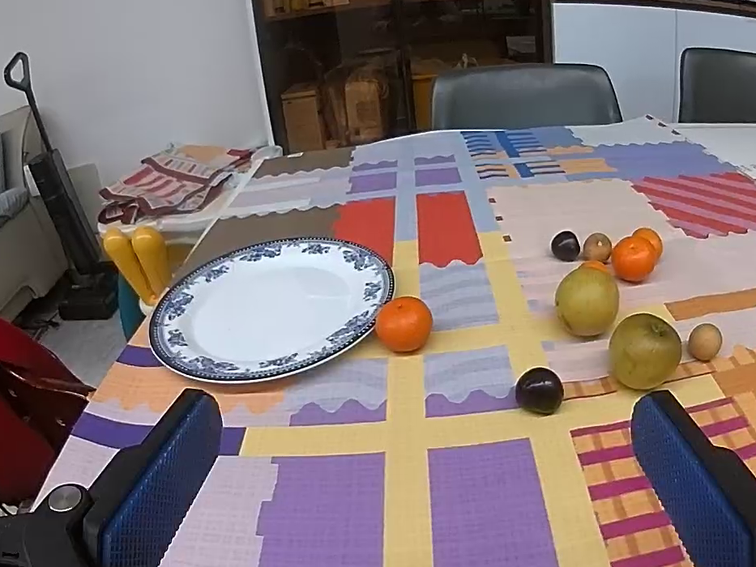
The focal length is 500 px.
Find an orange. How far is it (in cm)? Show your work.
Pixel: (402, 329)
Opposite edges: (384, 344), (424, 303)
Size in the image = √((424 - 384)² + (344 - 303)²) = 57 px
True size ≈ 4.0 cm
Distance = focal length · true size / size in the image = 500 · 4.0 / 57 = 35.1 cm
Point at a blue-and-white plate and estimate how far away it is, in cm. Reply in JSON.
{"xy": [267, 310], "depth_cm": 41.2}
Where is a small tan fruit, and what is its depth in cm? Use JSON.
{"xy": [704, 339], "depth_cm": 30.5}
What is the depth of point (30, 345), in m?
0.409
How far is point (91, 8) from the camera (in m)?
1.417
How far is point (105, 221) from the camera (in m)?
1.285
